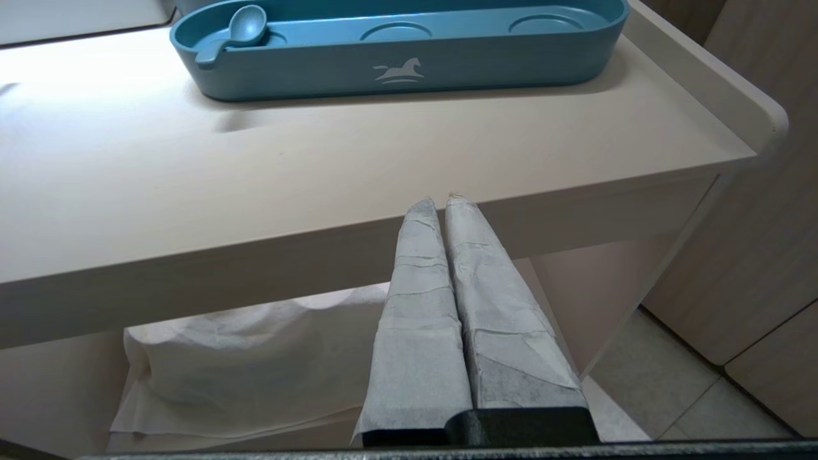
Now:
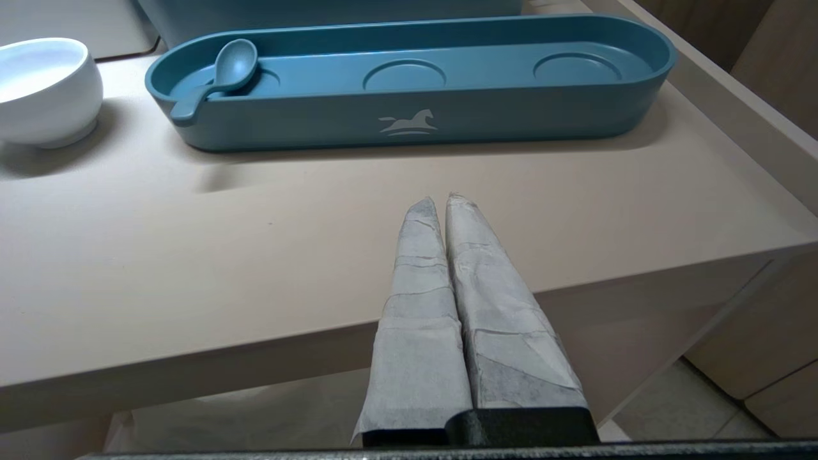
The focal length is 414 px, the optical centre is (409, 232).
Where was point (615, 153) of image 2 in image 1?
[579, 96]
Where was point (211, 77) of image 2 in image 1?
[226, 37]
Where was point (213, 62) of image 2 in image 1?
[227, 26]
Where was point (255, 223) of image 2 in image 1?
[268, 153]
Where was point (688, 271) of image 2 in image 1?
[634, 183]
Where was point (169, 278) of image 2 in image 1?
[196, 195]
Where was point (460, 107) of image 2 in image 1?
[443, 55]
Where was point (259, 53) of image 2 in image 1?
[268, 18]
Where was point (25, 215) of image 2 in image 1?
[68, 152]
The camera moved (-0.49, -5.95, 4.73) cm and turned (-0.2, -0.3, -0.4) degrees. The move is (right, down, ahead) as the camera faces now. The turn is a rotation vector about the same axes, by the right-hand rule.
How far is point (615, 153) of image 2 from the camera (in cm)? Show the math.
In image 1: (579, 96)
Lens distortion: small
With the camera's turn undone = (579, 96) rotated by (0.2, 0.3, 0.4) degrees = (583, 95)
Shift in y = 95 - 153 = -58 px
Pixels from centre = 95 - 232 = -137 px
Depth = (focal length * move down - pixels from centre * move ahead) / shift = (414 * (-5.95) - (-137) * 4.73) / (-58) = (-2463.3 - (-648.01)) / (-58) = -1815.29 / (-58) = 31.3 cm
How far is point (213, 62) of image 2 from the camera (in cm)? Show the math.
In image 1: (227, 26)
Lens distortion: small
With the camera's turn undone = (227, 26) rotated by (0.2, 0.3, 0.4) degrees = (231, 23)
Shift in y = 23 - 62 = -39 px
Pixels from centre = 23 - 232 = -209 px
Depth = (focal length * move down - pixels from centre * move ahead) / shift = (414 * (-5.95) - (-209) * 4.73) / (-39) = (-2463.3 - (-988.57)) / (-39) = -1474.73 / (-39) = 37.8 cm
